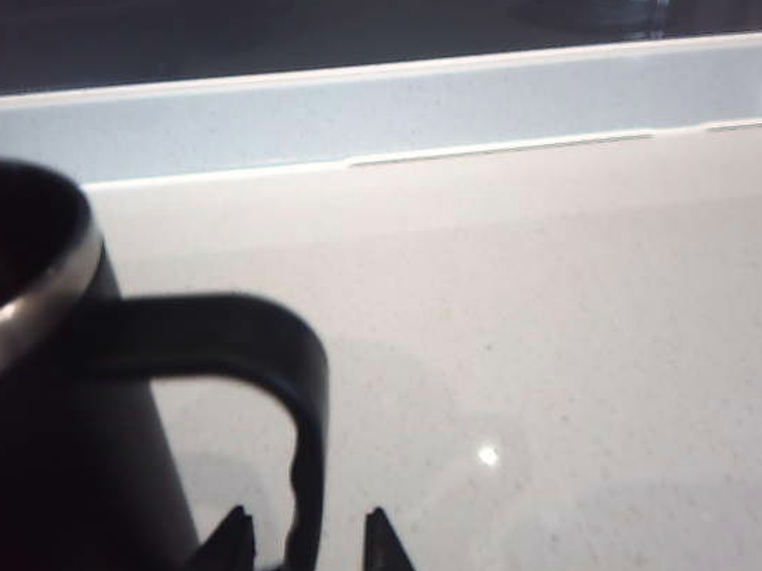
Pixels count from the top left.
| L/R offset to the mug near (13, 414) | Left 3.3 cm |
| range to the loop handle near (301, 384) from gripper tips | 2.8 cm |
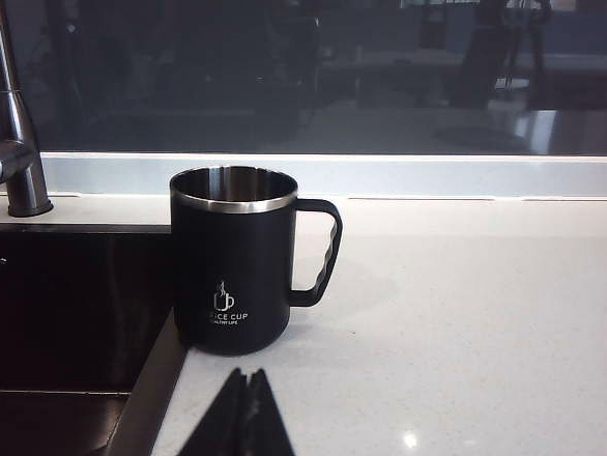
| L/R offset to the matte black mug | Left 3.1 cm |
